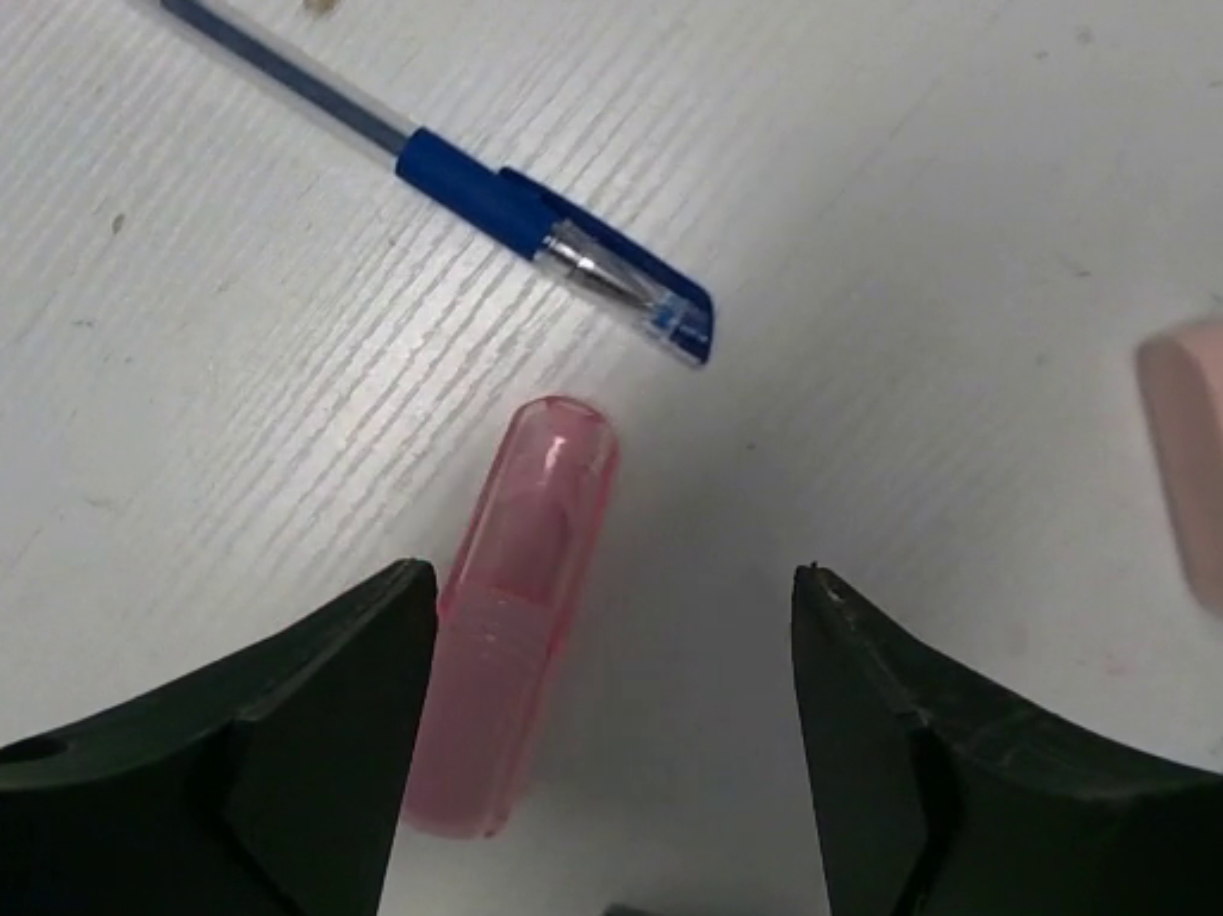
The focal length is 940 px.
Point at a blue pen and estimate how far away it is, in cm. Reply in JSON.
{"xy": [508, 206], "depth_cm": 17.0}
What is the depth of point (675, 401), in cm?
18.0
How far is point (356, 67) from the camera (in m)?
0.170
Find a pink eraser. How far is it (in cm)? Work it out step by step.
Pixel: (508, 599)
Opposite edges: (440, 832), (568, 400)
Span in pixels = √((568 - 440)² + (832 - 400)²) = 451 px
Actual span ≈ 8.7 cm
Depth = focal length × actual span / span in pixels = 940 × 8.7 / 451 = 18.1 cm
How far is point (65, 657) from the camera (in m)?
0.180
